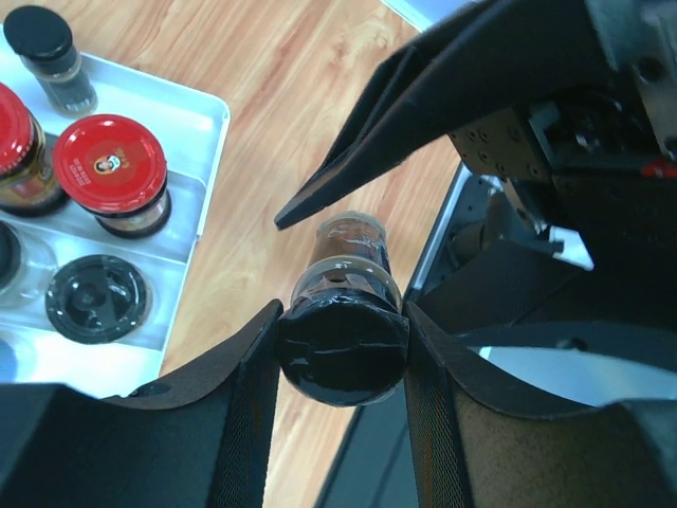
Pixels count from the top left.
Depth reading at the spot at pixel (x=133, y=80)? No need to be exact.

39 cm

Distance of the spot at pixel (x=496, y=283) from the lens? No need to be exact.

17 cm

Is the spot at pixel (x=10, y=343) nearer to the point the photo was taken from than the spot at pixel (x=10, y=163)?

No

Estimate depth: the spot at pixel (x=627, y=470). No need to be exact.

3 cm

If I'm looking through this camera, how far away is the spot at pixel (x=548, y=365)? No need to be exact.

54 cm

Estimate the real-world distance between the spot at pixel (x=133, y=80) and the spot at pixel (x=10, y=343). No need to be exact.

25 cm

